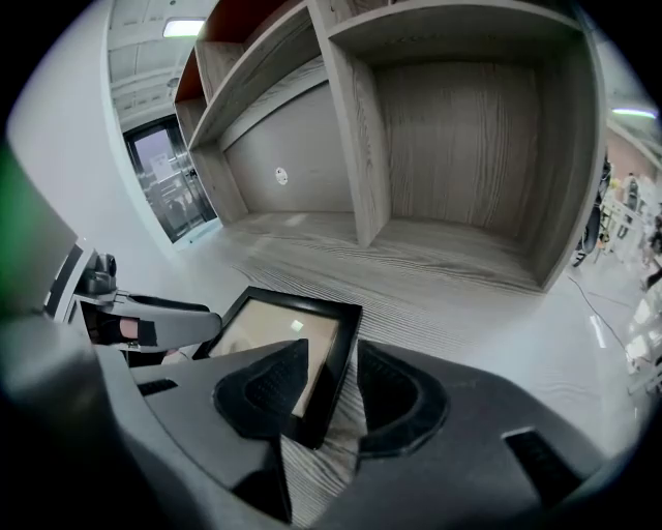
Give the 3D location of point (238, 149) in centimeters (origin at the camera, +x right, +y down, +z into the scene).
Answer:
(-32.9, -39.1, 41.8)

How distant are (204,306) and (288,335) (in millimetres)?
110

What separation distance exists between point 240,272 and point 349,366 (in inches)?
9.25

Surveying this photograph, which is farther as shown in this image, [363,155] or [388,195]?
[388,195]

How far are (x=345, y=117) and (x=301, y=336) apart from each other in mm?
222

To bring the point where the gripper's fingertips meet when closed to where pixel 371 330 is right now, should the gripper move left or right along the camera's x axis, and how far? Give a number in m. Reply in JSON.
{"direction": "right", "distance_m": 0.040}

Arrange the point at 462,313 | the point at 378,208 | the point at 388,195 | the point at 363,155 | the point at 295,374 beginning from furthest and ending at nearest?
the point at 388,195 > the point at 378,208 > the point at 363,155 > the point at 462,313 > the point at 295,374

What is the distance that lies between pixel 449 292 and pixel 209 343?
0.267 m

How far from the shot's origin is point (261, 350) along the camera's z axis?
78 millimetres

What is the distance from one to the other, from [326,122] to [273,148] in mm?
185

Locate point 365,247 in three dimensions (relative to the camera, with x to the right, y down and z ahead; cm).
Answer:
(4.7, -2.2, 22.8)

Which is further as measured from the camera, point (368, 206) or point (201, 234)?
point (201, 234)

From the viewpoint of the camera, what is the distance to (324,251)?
0.245m

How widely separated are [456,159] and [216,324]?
378mm

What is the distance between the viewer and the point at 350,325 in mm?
129

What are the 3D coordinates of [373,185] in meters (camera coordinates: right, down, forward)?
(0.056, -0.109, 0.204)

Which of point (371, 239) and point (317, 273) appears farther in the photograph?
point (371, 239)

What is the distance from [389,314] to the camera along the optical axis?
5.39 inches

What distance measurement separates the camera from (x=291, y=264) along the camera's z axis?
235 millimetres

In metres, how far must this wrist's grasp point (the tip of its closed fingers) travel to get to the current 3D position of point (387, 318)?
0.062

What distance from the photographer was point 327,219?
348 mm

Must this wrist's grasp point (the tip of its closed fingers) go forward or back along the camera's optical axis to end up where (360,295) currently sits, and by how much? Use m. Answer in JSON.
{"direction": "forward", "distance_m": 0.055}

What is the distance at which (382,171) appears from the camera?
0.220 meters

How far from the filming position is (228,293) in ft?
0.695

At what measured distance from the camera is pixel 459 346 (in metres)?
0.096

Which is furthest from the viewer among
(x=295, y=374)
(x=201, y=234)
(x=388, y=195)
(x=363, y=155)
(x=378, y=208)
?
(x=201, y=234)

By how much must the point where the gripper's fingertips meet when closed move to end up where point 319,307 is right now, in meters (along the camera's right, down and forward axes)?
(-0.008, -0.009, 0.044)
